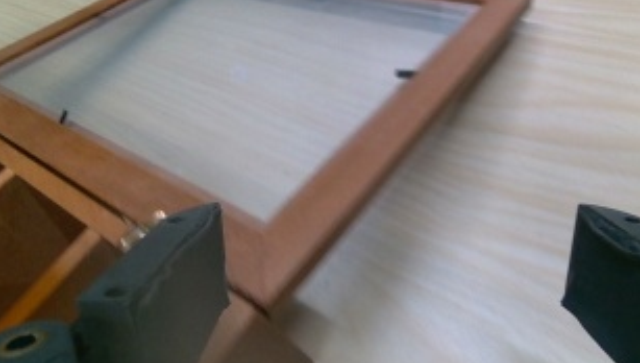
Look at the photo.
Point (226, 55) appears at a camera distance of 28.3 cm.
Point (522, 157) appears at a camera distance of 17.6 cm.
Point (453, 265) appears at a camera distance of 15.9 cm.
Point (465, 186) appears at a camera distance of 17.7 cm.
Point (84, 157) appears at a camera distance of 17.6 cm.
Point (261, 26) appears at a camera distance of 29.0 cm.
